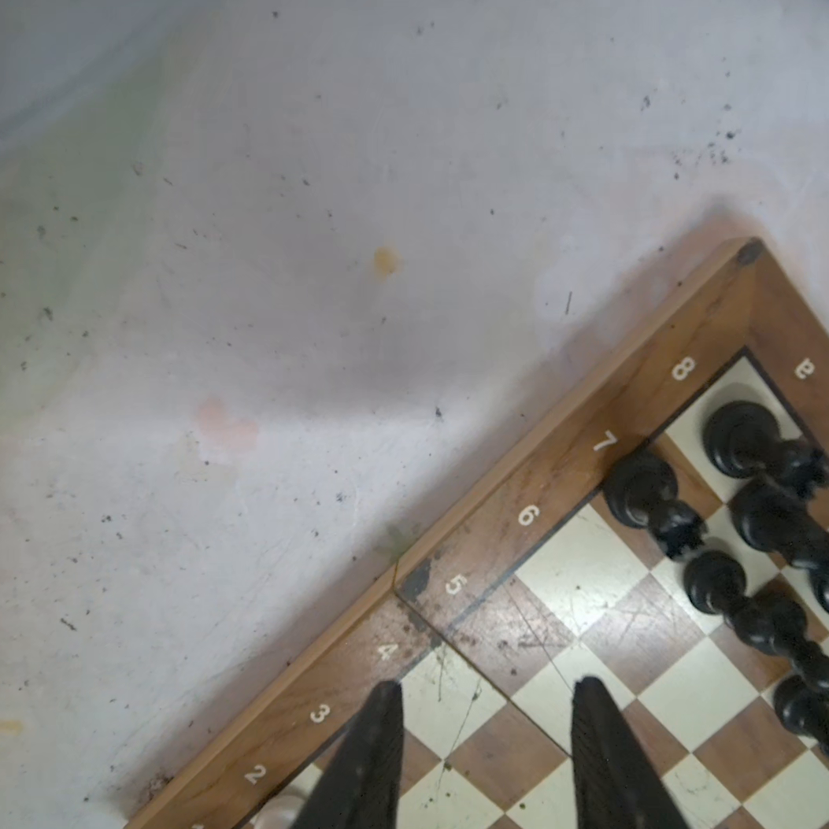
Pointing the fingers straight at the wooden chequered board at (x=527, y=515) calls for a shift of 1.0 cm right and 0.6 cm up.
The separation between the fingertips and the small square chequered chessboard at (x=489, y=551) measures 4.5 cm.
